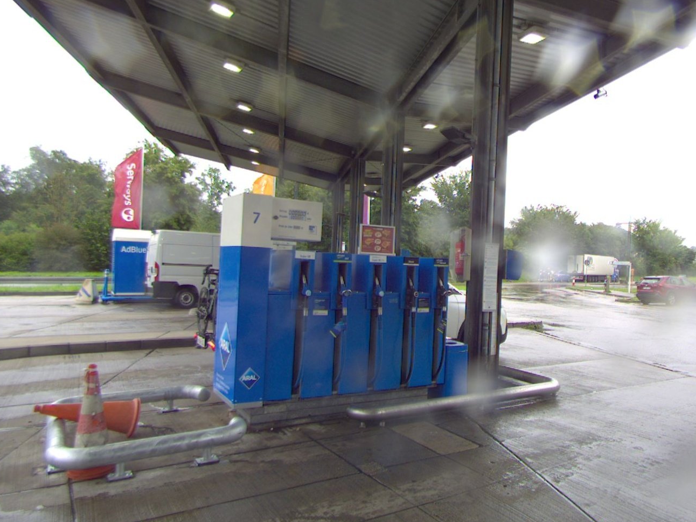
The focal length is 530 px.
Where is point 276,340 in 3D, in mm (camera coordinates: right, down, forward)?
(-639, 689, 4854)

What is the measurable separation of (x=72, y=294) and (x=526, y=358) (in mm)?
16268

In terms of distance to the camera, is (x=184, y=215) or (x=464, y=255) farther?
(x=184, y=215)

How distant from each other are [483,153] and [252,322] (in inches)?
134

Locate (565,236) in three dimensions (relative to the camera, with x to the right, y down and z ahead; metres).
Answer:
(31.29, -3.33, 73.86)

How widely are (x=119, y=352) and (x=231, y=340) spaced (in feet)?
15.3

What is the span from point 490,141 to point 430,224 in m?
54.0

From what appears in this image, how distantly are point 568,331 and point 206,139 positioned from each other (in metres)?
15.2

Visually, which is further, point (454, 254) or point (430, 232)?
point (430, 232)

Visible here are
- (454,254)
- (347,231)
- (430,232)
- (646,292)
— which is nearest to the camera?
(454,254)

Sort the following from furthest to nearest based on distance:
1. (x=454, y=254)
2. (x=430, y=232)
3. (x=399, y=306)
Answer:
(x=430, y=232) → (x=454, y=254) → (x=399, y=306)

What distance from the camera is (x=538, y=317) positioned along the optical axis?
1389cm

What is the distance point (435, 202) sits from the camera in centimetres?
6536

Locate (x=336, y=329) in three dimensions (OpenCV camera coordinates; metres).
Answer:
(-0.10, 0.63, 5.06)

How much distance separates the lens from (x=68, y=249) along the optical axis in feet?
131

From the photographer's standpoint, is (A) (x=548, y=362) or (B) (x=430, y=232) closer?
(A) (x=548, y=362)

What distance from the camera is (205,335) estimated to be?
4593 mm

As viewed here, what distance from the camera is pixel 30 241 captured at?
4094cm

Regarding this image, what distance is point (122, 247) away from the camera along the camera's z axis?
63.7 feet

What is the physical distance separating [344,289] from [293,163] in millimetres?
18021

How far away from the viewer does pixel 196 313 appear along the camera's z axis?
24.0ft

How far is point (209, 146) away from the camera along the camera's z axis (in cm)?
2139

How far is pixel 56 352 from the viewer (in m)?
8.36
